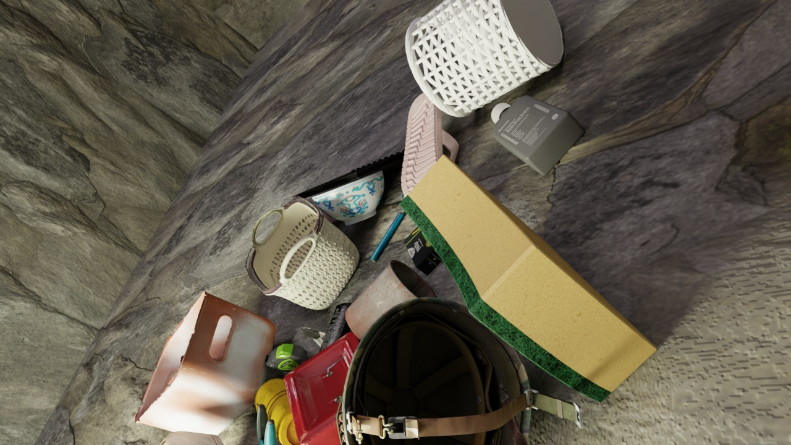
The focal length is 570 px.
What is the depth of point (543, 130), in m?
0.819
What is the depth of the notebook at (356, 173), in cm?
114.0
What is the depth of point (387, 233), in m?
1.001
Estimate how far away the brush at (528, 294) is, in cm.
58.5
